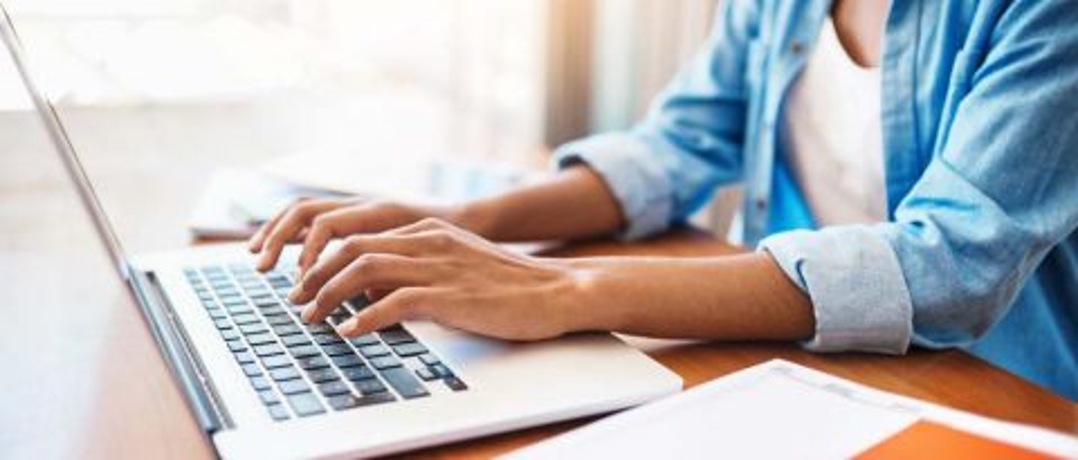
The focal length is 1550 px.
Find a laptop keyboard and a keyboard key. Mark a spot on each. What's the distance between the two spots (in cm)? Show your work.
Laptop keyboard: pixel (311, 348), depth: about 88.3 cm
Keyboard key: pixel (358, 400), depth: about 81.9 cm
Gap across the image: about 4.1 cm
Depth gap = 88.3 - 81.9 = 6.4 cm
Straight-line distance = sqrt(gap across the image^2 + depth gap^2) = sqrt(4.1^2 + 6.4^2) = 7.6 cm
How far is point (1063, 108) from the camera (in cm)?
92.7
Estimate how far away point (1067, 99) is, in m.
0.93
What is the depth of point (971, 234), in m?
0.93
